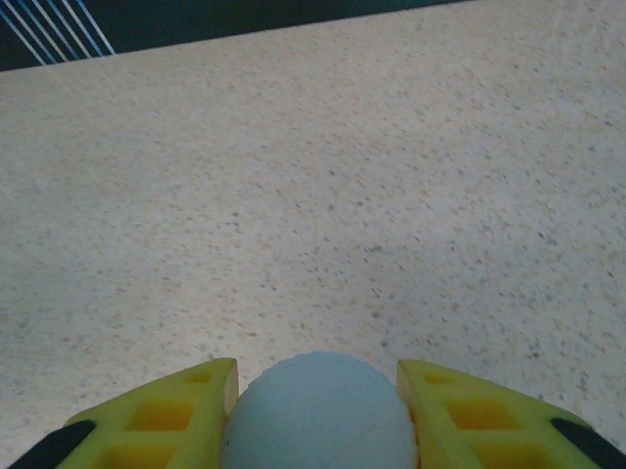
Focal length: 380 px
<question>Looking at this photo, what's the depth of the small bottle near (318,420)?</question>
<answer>Approx. 7.5 cm</answer>
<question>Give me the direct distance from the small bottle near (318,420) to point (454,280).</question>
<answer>Approx. 16.7 cm</answer>
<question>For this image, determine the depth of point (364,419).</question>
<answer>Approx. 7.5 cm</answer>
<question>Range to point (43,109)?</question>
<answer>Approx. 43.8 cm</answer>
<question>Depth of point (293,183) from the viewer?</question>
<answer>Approx. 29.0 cm</answer>
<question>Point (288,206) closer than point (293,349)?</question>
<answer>No</answer>
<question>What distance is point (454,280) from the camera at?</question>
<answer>Approx. 22.1 cm</answer>
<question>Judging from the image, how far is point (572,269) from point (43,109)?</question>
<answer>Approx. 53.6 cm</answer>
